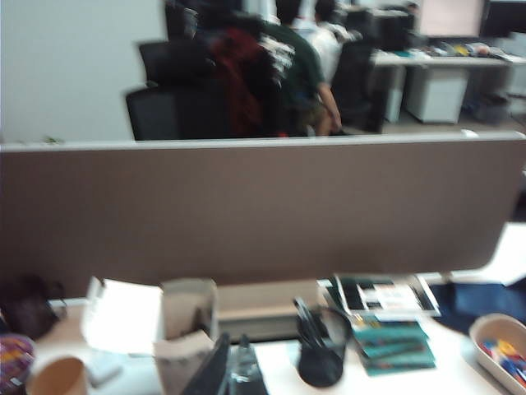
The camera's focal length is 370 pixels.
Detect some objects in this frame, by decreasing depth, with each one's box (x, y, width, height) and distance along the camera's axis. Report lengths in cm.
computer monitor: [419, 0, 66, 37], 366.8 cm
computer monitor: [374, 11, 39, 40], 359.6 cm
black office chair: [331, 41, 55, 91], 322.8 cm
black office chair: [126, 78, 107, 63], 176.6 cm
black office chair: [139, 39, 76, 47], 165.9 cm
beige plastic bin: [469, 314, 57, 81], 69.6 cm
green packet: [352, 318, 75, 27], 68.3 cm
black bag: [0, 276, 58, 64], 68.0 cm
green packet: [362, 343, 73, 26], 67.2 cm
green packet: [362, 342, 62, 17], 66.5 cm
green packet: [366, 364, 70, 13], 65.9 cm
black bag: [294, 298, 58, 90], 65.3 cm
beige plastic bin: [27, 357, 61, 38], 56.3 cm
open cardboard box: [81, 277, 137, 78], 52.2 cm

